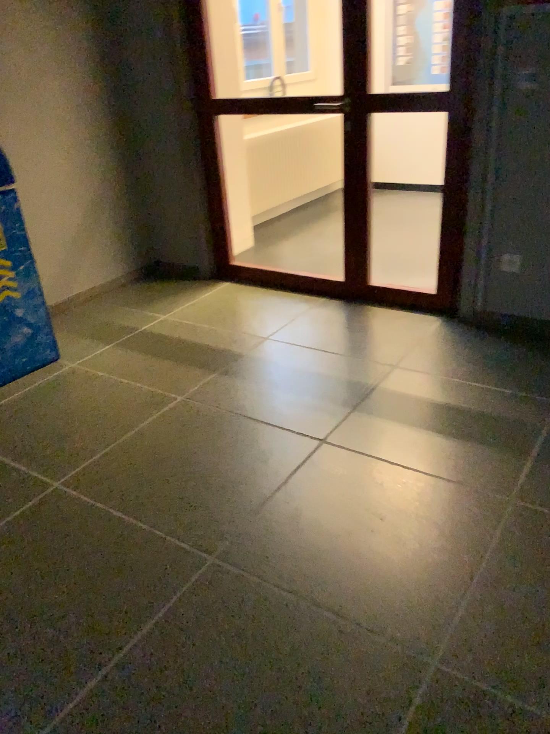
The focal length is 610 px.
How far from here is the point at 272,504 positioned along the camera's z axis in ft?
6.64

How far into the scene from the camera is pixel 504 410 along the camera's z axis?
2424 millimetres

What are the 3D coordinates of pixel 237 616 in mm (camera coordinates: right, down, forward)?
(-96, 689, 1626)

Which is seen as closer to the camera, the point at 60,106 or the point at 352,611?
the point at 352,611

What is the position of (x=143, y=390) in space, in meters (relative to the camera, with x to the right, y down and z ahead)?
(-0.60, 0.14, 2.78)

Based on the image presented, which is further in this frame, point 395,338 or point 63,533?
point 395,338

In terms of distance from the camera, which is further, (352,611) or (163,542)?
(163,542)

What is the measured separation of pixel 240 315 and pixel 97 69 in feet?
5.63

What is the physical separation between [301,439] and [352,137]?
1.72m

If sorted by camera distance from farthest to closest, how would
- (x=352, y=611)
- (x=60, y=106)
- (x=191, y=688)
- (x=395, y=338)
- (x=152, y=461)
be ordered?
(x=60, y=106) > (x=395, y=338) > (x=152, y=461) > (x=352, y=611) > (x=191, y=688)

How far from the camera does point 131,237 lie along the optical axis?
4.15 metres

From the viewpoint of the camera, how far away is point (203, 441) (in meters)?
2.38

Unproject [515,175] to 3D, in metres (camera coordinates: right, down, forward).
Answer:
(1.10, -0.84, 2.76)

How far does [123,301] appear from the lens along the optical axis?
3.86 m

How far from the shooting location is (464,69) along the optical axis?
107 inches

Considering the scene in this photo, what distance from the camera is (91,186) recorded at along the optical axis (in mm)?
3771

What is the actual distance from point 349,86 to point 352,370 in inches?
59.1

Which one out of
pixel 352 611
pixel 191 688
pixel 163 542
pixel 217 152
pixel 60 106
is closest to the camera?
pixel 191 688

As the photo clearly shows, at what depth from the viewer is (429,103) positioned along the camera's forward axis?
3070 millimetres

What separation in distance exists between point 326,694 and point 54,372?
6.97 ft

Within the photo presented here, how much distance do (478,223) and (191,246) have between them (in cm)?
194

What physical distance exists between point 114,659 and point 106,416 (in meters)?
1.23

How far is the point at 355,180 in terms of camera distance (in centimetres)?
331
